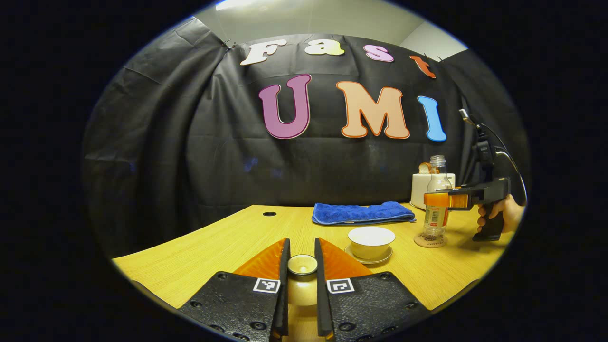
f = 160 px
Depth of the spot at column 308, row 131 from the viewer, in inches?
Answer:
24.9
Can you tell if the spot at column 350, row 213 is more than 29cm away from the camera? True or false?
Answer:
true
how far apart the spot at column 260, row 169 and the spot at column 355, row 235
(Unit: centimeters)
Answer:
54.6
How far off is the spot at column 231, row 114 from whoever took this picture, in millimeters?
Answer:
654
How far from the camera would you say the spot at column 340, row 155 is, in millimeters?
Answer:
627
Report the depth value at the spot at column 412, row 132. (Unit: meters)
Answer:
0.570
